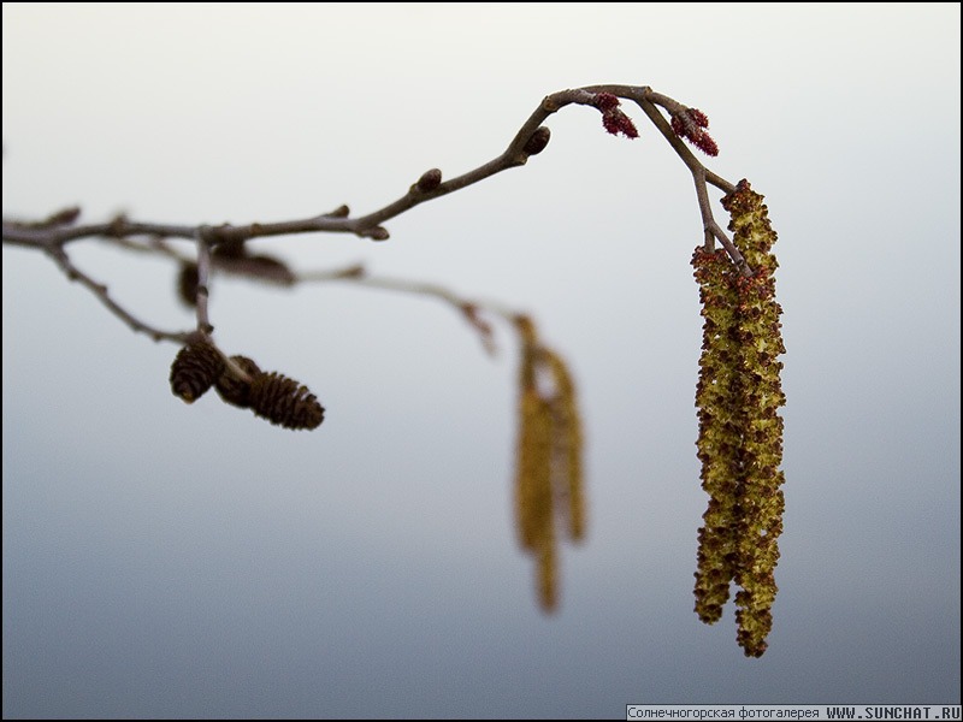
A grasp on the alder cone seen at (284,402) requires a jaw opening of about 0.8 cm.
End to end, the yellow catkin seen at (758,422) spans about 7.2 cm.
The estimated depth of the yellow catkin seen at (758,422) from the camera is 28.7 cm.
